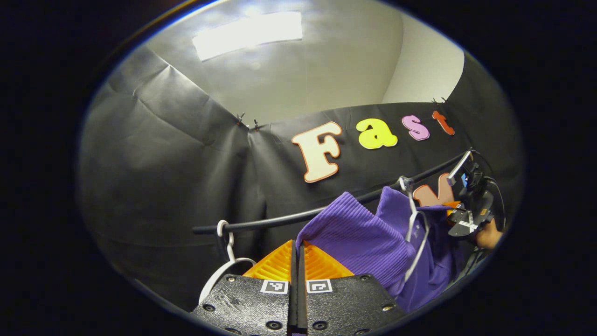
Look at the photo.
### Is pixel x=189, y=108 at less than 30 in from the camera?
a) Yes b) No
a)

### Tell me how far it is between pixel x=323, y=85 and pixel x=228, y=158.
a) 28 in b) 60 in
b)

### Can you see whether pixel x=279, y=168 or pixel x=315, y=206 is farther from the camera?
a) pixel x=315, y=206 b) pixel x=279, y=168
b)

